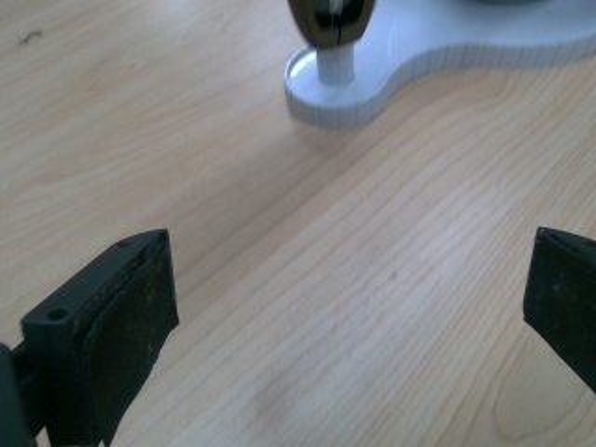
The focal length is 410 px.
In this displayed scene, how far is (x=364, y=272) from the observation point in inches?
6.91

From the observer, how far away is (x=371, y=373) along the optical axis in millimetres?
154

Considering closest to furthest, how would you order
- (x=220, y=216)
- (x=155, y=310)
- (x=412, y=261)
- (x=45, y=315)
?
1. (x=45, y=315)
2. (x=155, y=310)
3. (x=412, y=261)
4. (x=220, y=216)

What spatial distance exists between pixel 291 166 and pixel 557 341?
14.9 cm

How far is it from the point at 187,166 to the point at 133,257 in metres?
0.146

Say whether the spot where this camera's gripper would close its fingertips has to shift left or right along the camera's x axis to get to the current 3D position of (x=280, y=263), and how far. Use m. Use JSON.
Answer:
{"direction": "left", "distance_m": 0.020}

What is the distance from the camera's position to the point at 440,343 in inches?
6.17

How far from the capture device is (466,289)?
16.7cm

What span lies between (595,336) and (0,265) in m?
0.235

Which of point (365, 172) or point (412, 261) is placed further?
point (365, 172)

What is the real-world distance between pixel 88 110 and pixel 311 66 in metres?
0.140

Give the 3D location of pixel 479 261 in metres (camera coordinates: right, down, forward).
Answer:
(0.078, 0.017, 0.172)

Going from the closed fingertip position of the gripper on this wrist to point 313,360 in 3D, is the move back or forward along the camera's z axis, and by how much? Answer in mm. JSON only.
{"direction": "forward", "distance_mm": 46}

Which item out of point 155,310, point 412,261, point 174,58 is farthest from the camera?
point 174,58

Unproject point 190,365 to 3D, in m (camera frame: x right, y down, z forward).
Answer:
(-0.043, 0.057, 0.163)

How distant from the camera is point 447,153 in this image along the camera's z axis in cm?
20.4

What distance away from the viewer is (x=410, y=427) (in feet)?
0.469

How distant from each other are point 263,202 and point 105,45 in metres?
0.183

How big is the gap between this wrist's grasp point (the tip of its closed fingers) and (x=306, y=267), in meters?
0.068

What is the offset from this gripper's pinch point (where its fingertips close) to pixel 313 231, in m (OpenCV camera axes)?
(-0.004, -0.004, 0.076)

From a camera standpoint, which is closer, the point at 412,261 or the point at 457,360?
the point at 457,360

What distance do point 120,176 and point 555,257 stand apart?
205mm

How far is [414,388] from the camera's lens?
0.491 feet

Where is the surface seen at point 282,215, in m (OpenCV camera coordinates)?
(-0.008, -0.004, 0.196)

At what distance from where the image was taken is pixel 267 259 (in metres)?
0.184

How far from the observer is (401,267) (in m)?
0.175
